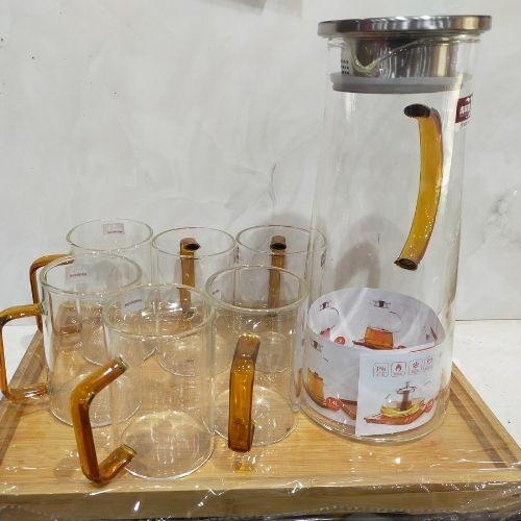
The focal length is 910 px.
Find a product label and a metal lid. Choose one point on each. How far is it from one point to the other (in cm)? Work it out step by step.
Product label: pixel (372, 360), depth ≈ 55.0 cm
Metal lid: pixel (406, 25), depth ≈ 49.4 cm
Difference in the image plane ≈ 18.8 cm
Depth difference = 55.0 - 49.4 = 5.6 cm
Total distance = √(difference in the image plane² + depth difference²) = √(18.8² + 5.6²) = 19.6 cm
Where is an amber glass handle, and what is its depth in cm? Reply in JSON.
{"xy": [426, 185], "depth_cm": 54.2}
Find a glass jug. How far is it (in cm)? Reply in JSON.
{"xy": [389, 222], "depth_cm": 61.4}
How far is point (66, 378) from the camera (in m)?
0.620
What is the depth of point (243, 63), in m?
0.643
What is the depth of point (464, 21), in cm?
49.6
